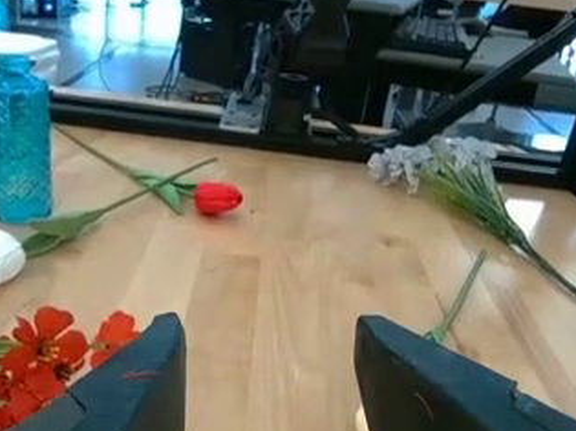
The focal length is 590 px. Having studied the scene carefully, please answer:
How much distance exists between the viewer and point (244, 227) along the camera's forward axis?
548mm

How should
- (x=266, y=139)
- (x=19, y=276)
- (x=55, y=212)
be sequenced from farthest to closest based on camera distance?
(x=266, y=139) → (x=55, y=212) → (x=19, y=276)

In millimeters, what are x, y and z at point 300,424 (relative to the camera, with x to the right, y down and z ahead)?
(7, 117, 329)

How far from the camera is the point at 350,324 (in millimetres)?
429

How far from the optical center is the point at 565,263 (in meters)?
0.578

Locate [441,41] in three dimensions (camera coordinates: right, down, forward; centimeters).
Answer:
(29.7, -34.2, 122.9)

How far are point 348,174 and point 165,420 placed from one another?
0.652 m

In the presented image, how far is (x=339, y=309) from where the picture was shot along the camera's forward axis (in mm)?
445

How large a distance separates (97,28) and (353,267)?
498.7 centimetres

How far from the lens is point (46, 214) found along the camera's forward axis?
50.9 centimetres

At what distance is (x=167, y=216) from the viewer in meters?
0.549

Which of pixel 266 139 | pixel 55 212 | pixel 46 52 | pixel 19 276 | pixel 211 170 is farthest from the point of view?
pixel 46 52

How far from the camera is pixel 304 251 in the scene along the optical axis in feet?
1.716

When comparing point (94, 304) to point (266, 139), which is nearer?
point (94, 304)

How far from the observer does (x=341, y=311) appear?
443 mm

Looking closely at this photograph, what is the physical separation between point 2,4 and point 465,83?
15.046 ft

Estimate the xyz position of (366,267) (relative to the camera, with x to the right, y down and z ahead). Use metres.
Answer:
(0.065, 0.045, 0.514)

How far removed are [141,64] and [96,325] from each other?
4.185 meters

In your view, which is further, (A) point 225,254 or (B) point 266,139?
(B) point 266,139

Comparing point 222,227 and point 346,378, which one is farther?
point 222,227

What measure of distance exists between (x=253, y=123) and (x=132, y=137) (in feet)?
0.520

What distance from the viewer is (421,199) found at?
2.219 feet

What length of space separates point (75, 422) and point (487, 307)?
458mm
